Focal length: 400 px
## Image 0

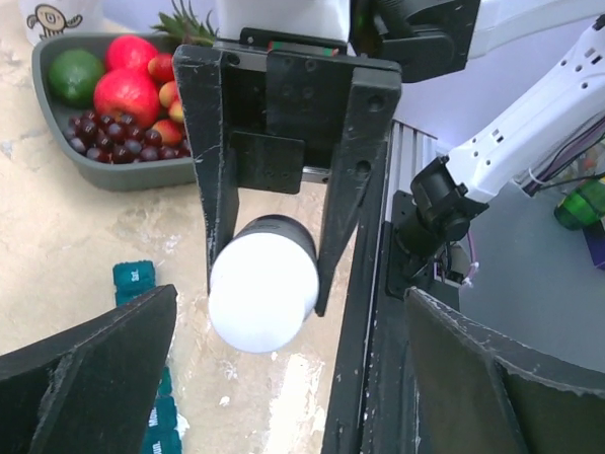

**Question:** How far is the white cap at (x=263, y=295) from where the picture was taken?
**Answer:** 15.2cm

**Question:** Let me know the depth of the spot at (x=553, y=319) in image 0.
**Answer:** 59.0cm

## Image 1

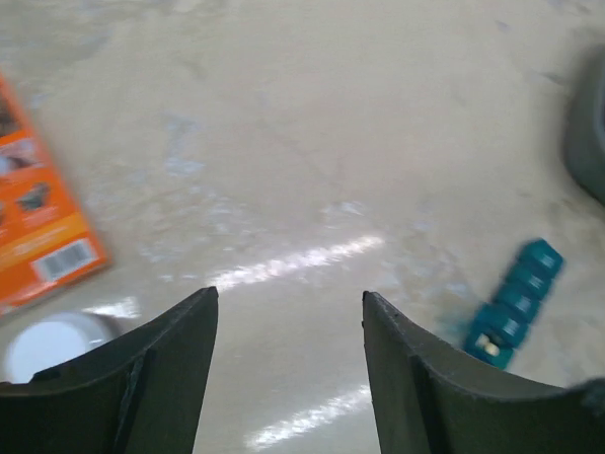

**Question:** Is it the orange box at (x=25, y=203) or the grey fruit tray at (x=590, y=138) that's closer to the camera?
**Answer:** The orange box

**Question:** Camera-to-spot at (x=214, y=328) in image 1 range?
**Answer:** 14.0cm

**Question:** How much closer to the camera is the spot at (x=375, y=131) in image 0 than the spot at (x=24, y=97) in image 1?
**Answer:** 14.0cm

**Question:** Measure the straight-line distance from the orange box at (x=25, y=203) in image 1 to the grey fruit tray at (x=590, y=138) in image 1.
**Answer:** 52.3cm

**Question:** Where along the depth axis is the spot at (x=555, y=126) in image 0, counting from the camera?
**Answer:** 38.6cm

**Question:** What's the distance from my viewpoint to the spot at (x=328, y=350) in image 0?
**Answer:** 45.6cm

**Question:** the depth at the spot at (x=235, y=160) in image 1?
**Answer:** 35.4cm

